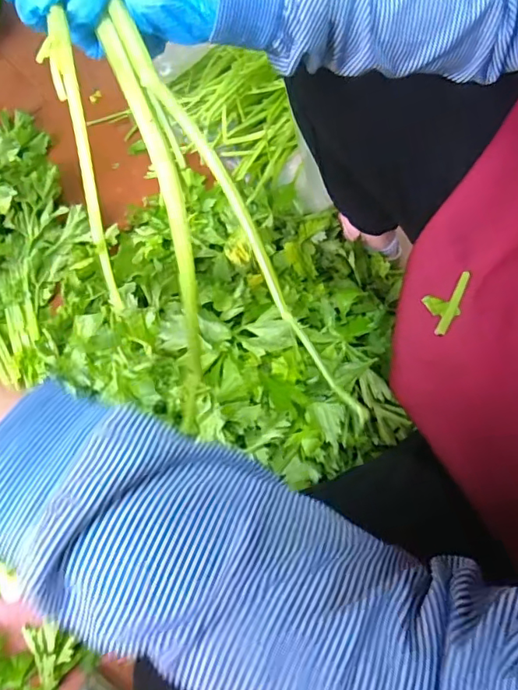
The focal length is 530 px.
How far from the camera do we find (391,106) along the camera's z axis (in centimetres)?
37.8

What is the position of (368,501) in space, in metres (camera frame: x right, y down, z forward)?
(0.070, 0.097, 0.355)

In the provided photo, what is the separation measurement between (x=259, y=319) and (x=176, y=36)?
319 millimetres

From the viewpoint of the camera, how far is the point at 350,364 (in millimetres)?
541

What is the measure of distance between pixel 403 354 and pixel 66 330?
45.1 centimetres

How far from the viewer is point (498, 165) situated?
0.360 m

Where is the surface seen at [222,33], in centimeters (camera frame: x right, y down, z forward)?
(-2.0, -17.2, 27.0)

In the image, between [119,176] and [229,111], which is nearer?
[229,111]

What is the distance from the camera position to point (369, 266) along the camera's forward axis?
2.059 feet

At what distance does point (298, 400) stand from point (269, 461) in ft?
0.218

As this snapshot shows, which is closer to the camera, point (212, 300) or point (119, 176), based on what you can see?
point (212, 300)

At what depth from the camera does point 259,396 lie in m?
0.511

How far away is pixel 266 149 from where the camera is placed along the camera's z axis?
721 mm

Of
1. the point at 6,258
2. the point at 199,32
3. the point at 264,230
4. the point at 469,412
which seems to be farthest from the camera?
the point at 6,258

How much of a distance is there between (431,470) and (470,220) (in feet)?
0.576

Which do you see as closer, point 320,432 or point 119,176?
point 320,432

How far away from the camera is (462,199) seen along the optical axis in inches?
14.60

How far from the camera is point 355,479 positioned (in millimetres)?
378

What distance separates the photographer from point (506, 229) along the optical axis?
366 mm

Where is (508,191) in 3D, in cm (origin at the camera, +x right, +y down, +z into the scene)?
(17.6, -10.9, 36.1)

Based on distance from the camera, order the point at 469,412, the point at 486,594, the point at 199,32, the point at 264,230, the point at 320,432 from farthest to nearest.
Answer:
the point at 264,230
the point at 320,432
the point at 469,412
the point at 199,32
the point at 486,594

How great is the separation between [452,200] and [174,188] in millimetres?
209

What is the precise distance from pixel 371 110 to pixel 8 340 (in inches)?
21.73
